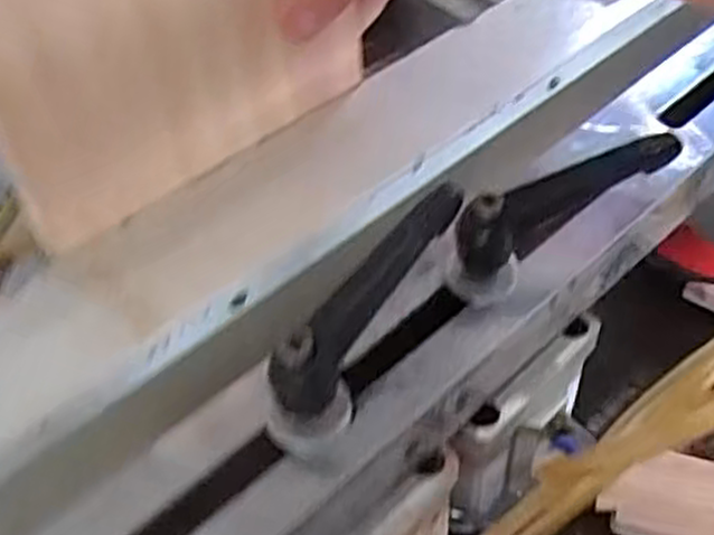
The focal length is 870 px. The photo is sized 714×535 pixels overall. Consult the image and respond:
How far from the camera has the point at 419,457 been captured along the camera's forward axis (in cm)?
33.8

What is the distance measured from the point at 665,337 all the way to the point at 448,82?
232mm

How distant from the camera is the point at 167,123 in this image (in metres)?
0.354

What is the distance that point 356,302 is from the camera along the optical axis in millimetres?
300

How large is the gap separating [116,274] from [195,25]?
100 mm

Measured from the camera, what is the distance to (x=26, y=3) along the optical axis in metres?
0.284

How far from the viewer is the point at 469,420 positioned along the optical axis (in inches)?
13.70

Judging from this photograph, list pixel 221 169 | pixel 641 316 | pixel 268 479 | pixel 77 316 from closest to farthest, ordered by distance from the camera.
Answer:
pixel 268 479 < pixel 77 316 < pixel 221 169 < pixel 641 316

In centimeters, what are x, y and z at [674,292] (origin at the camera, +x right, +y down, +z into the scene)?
(20.1, 1.6, 53.5)

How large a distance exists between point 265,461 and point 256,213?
108 millimetres

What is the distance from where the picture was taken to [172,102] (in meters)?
0.350

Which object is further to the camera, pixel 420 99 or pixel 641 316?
pixel 641 316

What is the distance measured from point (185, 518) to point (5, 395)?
80 millimetres

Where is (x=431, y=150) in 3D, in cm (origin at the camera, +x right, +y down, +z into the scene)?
(3.3, -5.2, 38.4)

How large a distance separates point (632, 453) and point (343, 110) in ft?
0.646

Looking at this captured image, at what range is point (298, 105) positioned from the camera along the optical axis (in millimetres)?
400

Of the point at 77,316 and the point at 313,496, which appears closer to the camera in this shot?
the point at 313,496

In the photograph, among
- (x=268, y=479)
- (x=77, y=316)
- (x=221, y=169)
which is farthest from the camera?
(x=221, y=169)

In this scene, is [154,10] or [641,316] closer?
[154,10]

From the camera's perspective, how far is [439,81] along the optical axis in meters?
0.415

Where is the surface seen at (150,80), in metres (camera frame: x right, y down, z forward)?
(-0.077, -0.071, 0.336)

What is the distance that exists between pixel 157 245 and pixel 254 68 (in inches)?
3.26

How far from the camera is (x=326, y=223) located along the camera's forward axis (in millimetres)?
365
